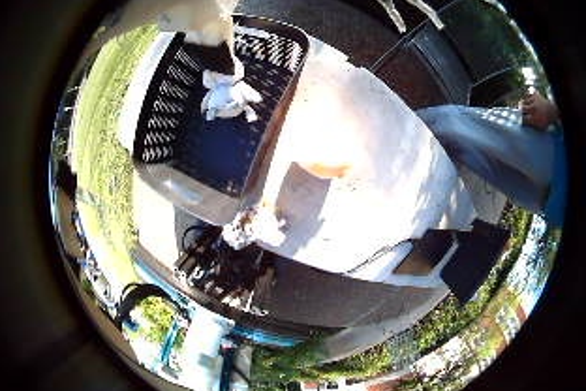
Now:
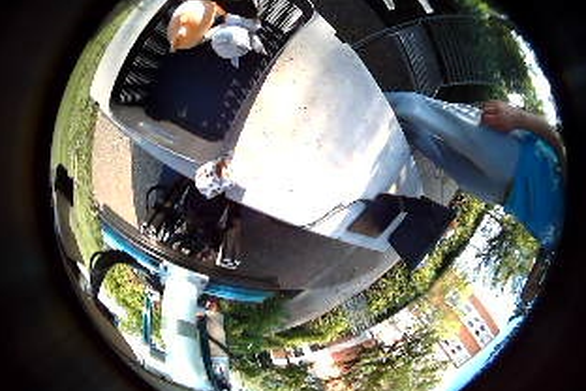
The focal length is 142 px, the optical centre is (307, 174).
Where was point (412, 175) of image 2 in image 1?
[462, 200]
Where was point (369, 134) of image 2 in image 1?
[408, 165]
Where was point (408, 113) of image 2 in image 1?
[448, 130]
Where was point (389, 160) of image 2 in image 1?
[436, 188]
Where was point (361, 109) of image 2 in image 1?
[395, 140]
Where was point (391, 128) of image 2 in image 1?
[433, 152]
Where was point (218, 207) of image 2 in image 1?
[252, 252]
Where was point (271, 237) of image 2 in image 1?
[312, 277]
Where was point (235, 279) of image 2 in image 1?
[263, 324]
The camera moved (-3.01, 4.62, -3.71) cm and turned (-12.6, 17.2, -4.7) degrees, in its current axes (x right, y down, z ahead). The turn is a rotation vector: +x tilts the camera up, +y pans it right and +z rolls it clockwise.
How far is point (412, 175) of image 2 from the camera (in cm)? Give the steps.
Same point in image 1: (462, 200)
Lens distortion: too large to triangulate
Depth by eye ~ 71.0 cm
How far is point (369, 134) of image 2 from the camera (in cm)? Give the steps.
Same point in image 1: (408, 165)
Lens distortion: too large to triangulate
Depth by eye ~ 47.8 cm
